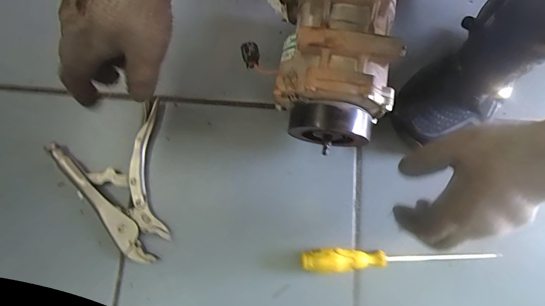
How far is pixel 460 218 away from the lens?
0.271 m

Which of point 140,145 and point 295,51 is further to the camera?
point 140,145

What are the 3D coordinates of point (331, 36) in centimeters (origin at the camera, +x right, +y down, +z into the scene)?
(5.9, -11.6, 31.0)

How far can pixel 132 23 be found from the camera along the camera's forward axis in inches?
10.76

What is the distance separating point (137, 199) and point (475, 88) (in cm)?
44.9

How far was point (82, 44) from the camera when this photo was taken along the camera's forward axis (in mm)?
282

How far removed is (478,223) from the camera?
26.5 cm

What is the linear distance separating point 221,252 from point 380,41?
0.318 metres

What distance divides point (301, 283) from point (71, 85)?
0.341 meters

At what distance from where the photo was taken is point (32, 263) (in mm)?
1107

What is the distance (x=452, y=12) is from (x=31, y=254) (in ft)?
4.615

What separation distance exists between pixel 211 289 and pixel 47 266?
102.7cm

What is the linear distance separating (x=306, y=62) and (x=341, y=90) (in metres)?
0.050

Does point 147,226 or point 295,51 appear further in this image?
point 147,226

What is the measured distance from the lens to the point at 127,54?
0.287 meters

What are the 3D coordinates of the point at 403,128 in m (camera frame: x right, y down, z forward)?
(0.169, -0.032, 0.404)

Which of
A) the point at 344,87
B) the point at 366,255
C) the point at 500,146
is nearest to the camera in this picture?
the point at 500,146

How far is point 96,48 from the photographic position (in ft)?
0.918

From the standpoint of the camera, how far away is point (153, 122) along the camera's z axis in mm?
434

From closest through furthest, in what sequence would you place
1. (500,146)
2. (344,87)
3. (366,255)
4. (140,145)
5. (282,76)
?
(500,146) → (344,87) → (282,76) → (366,255) → (140,145)

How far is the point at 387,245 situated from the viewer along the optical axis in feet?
1.397

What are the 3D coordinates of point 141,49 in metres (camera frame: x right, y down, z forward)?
(-0.121, -0.096, 0.287)

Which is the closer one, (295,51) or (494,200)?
(494,200)
